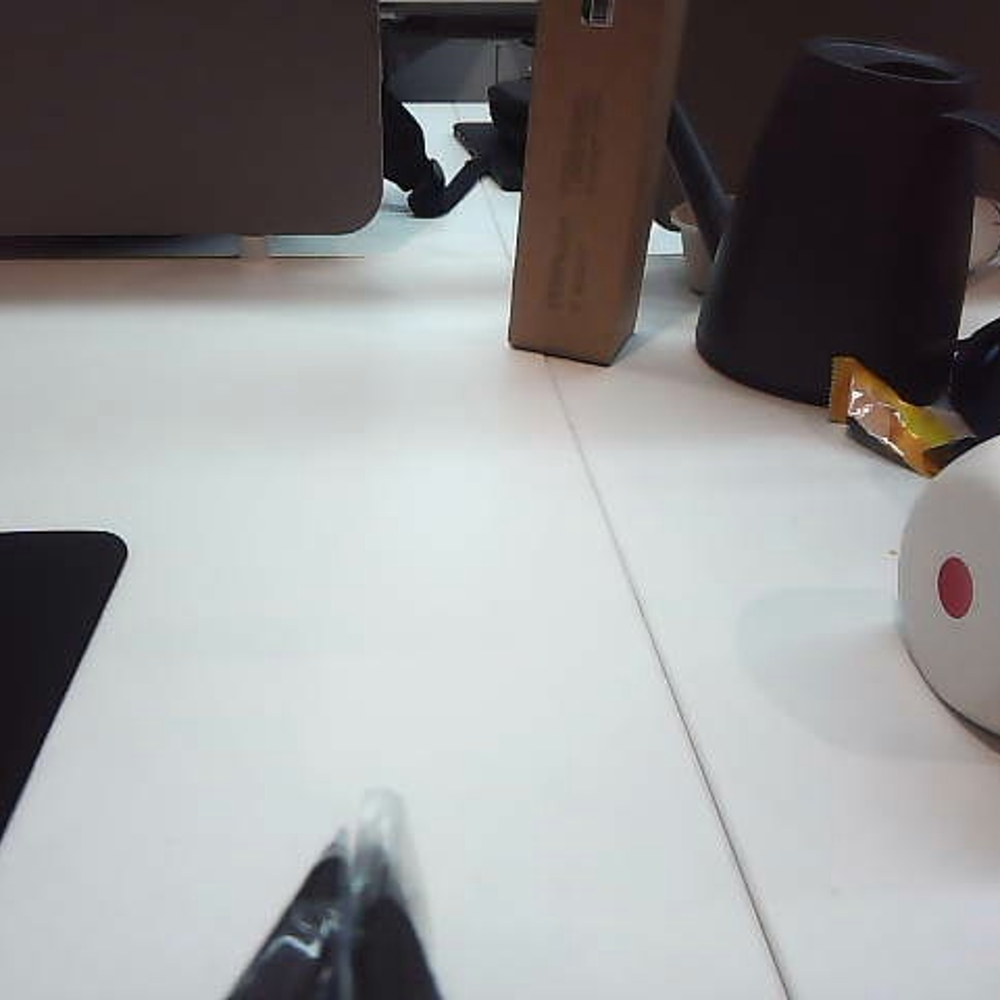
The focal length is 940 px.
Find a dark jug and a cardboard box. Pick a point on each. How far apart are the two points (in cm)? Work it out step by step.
Dark jug: pixel (840, 259), depth ≈ 49.2 cm
Cardboard box: pixel (605, 63), depth ≈ 49.5 cm
Offset in the image plane ≈ 15.9 cm
Depth offset = 49.5 - 49.2 = 0.3 cm
Total distance = sqrt(offset in the image plane^2 + depth offset^2) = sqrt(15.9^2 + 0.3^2) = 15.9 cm
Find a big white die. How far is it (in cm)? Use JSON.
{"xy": [998, 557], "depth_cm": 29.0}
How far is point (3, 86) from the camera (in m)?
0.656
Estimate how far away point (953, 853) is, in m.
0.271
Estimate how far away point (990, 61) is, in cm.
66.7
